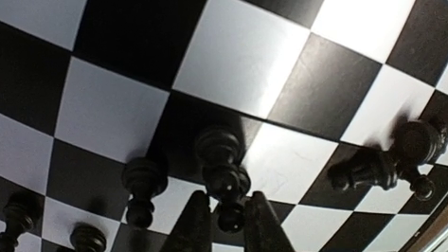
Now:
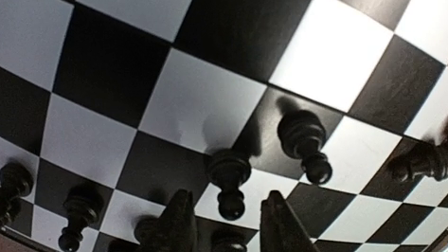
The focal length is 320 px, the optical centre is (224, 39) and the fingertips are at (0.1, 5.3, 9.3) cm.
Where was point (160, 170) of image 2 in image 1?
[83, 177]
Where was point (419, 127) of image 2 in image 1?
[358, 132]
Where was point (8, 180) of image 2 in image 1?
out of view
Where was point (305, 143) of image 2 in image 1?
[214, 153]
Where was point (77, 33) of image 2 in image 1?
out of view
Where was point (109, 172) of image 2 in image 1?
[38, 180]
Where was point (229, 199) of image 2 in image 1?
[136, 210]
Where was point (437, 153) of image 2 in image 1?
[380, 160]
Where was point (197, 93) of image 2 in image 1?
[102, 101]
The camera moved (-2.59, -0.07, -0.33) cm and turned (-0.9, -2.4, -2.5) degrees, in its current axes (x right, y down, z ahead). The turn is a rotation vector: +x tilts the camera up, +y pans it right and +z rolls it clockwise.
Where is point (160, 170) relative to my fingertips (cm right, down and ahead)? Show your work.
Same point in image 1: (83, 177)
Lens distortion: too large to triangulate
Estimated depth ≈ 10.6 cm
Right of the camera ≈ -2.3 cm
Down from the camera ≈ 4.6 cm
From the fingertips = (right, down, depth) - fingertips = (-2.3, 4.6, 10.6) - (0.1, 5.3, 9.3) = (-2.4, -0.7, 1.3) cm
Between the fingers? maybe
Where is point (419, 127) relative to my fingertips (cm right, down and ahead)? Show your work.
Same point in image 1: (358, 132)
Lens distortion: too large to triangulate
Estimated depth ≈ 10.9 cm
Right of the camera ≈ 7.8 cm
Down from the camera ≈ 3.5 cm
From the fingertips = (right, down, depth) - fingertips = (7.8, 3.5, 10.9) - (0.1, 5.3, 9.3) = (7.7, -1.8, 1.6) cm
Between the fingers? no
